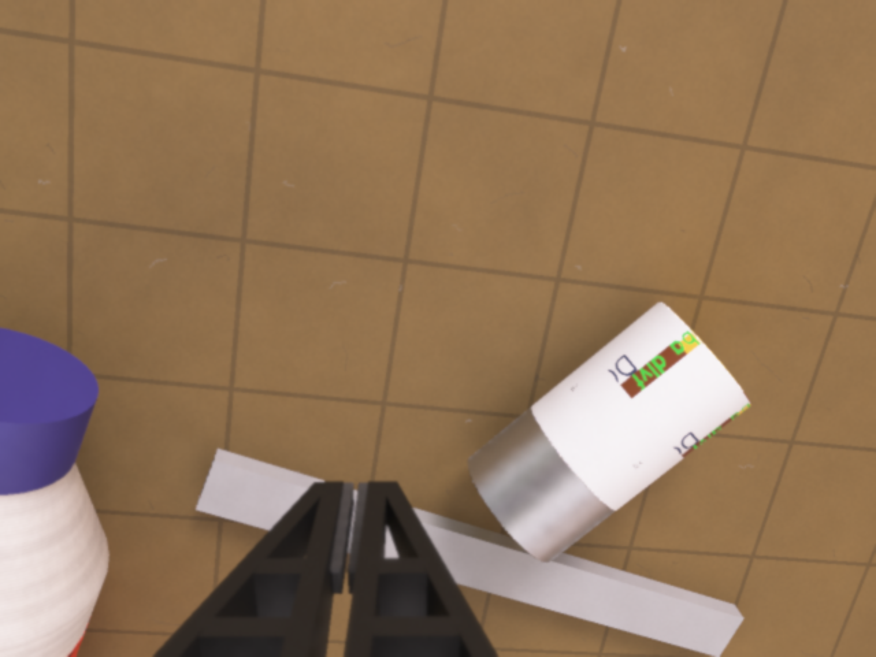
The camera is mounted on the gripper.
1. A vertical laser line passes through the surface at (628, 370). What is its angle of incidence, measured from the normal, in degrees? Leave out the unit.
61
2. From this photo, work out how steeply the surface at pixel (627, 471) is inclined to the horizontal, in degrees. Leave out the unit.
6
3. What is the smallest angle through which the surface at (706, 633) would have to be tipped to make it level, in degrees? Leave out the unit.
0
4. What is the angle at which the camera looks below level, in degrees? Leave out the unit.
68
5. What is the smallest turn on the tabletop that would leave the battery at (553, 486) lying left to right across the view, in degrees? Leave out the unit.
41
